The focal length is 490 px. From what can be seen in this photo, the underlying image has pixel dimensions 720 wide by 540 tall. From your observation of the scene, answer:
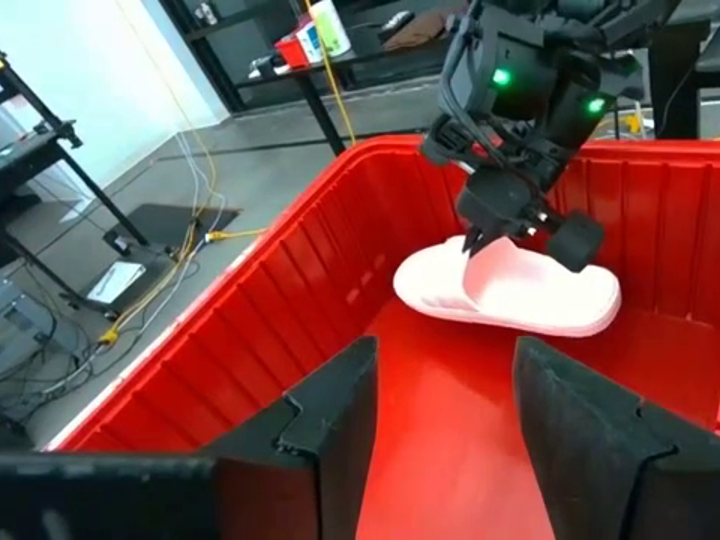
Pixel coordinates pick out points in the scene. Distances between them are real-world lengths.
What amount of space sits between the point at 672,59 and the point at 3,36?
16.404 feet

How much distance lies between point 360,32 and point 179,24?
12.823 ft

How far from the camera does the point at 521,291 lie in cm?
49.8

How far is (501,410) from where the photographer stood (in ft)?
1.632

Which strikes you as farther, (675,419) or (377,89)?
(377,89)

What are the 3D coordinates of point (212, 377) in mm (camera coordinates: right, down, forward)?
(-141, 103, 481)

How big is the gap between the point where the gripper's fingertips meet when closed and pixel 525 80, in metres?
0.289

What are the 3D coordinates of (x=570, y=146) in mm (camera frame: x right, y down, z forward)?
(170, -100, 376)

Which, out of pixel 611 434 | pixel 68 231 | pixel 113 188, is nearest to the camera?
pixel 611 434

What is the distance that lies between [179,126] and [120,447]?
554.0 centimetres

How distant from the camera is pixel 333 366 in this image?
8.7 cm

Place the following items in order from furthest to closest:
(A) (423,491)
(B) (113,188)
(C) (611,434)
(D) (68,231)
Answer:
1. (B) (113,188)
2. (D) (68,231)
3. (A) (423,491)
4. (C) (611,434)

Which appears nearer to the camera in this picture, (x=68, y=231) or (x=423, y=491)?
(x=423, y=491)

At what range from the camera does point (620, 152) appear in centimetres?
41.4

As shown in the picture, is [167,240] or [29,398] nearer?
[29,398]

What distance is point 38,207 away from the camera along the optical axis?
5.221 m

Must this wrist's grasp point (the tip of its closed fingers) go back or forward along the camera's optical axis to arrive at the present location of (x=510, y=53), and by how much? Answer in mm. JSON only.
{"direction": "forward", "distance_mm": 215}

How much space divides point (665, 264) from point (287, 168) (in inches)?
137.79

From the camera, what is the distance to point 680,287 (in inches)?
18.05

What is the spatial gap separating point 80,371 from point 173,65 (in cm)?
370.1

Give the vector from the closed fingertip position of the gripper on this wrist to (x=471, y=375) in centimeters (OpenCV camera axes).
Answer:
(10.8, 10.0, 43.5)

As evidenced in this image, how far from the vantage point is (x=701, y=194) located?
387 millimetres

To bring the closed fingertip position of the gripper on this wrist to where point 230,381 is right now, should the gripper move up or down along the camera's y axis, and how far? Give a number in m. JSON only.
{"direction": "down", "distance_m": 0.092}

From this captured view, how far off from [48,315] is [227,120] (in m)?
3.234

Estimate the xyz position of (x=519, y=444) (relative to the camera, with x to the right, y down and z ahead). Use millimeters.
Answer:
(158, 172, 463)

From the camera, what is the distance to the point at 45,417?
8.587 feet

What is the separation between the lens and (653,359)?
0.465m
